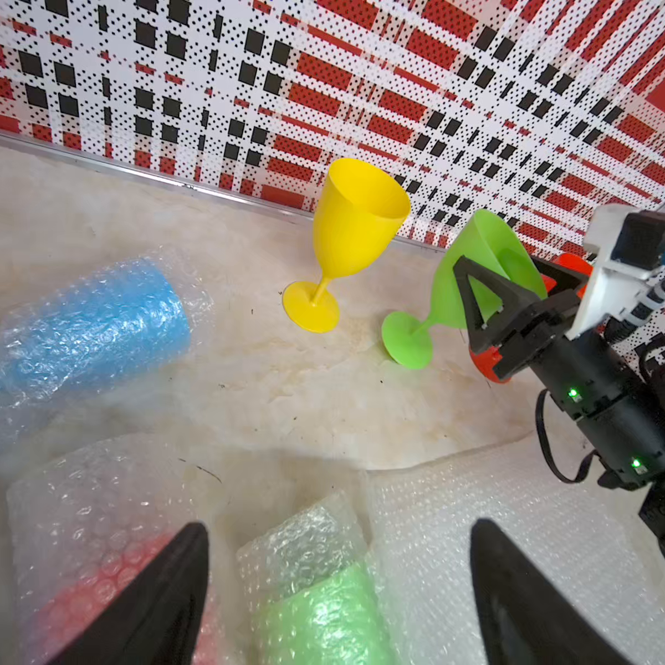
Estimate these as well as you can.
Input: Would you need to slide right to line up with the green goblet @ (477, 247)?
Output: yep
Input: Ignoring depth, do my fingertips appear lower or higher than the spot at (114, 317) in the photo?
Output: In the photo, the fingertips appear lower than the spot at (114, 317).
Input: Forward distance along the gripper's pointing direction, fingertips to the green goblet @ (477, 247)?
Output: Roughly 0.263 metres ahead of the tips.
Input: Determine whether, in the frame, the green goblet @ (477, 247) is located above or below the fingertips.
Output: In the frame, the green goblet @ (477, 247) is above the fingertips.
